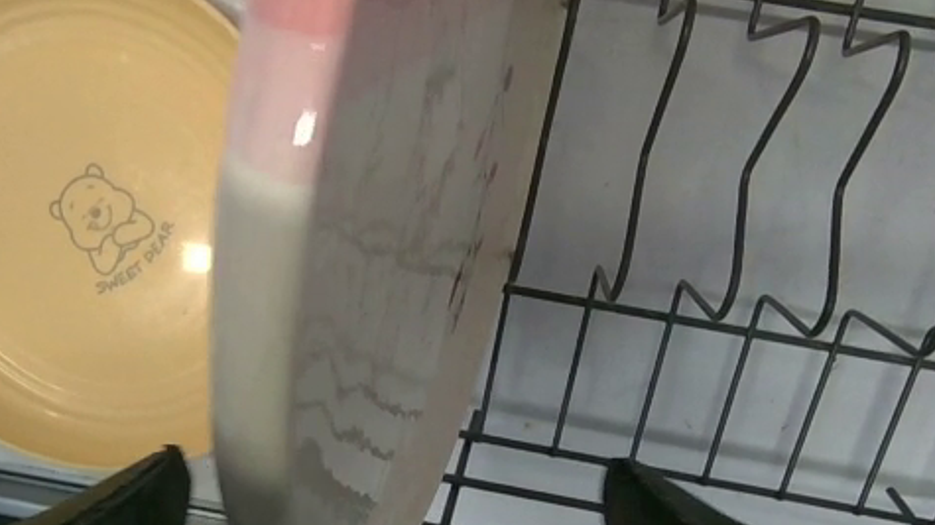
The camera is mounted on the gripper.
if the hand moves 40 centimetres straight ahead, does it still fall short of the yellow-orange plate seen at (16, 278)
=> no
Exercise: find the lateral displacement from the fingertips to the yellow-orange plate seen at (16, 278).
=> It's 6.6 inches left.
